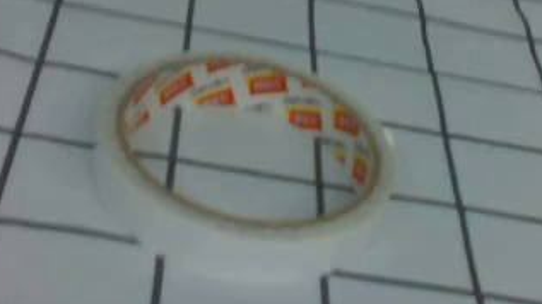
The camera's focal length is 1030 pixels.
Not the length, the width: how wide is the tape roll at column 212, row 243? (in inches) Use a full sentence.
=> To grasp the tape roll at column 212, row 243, the gripper must open about 3.4 in.
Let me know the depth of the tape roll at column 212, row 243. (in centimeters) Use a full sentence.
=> The distance from the camera to the tape roll at column 212, row 243 is 28.4 cm.
